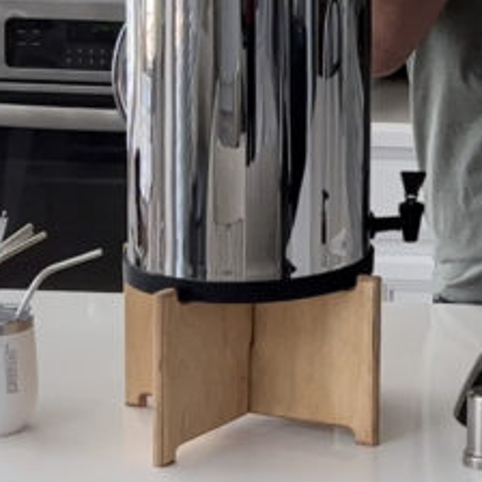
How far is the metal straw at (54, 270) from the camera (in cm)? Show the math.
Edges: (14, 316), (100, 248)
Physical span ≈ 9.3 cm
Span in pixels = √((100 - 14)² + (316 - 248)²) = 110 px
Focal length ≈ 2000 px
Depth = focal length × physical span / span in pixels = 2000 × 9.3 / 110 = 169.1 cm
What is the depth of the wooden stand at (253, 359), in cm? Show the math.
Edges: (124, 370), (380, 370)
Physical span ≈ 21.4 cm
Span in pixels = 380 - 124 = 256 px
Depth = focal length × physical span / span in pixels = 2000 × 21.4 / 256 = 167.2 cm
